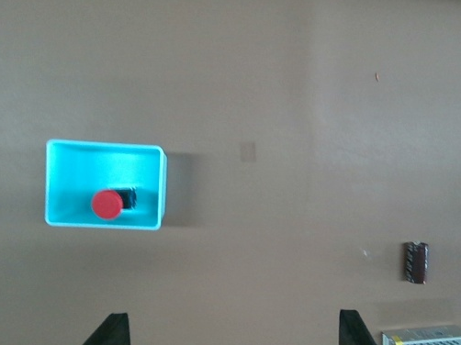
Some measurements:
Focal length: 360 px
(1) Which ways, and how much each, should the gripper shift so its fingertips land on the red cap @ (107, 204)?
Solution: left by 0.182 metres / up by 0.014 metres / forward by 0.288 metres
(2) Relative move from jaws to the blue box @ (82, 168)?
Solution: left by 0.251 metres / up by 0.056 metres / forward by 0.364 metres
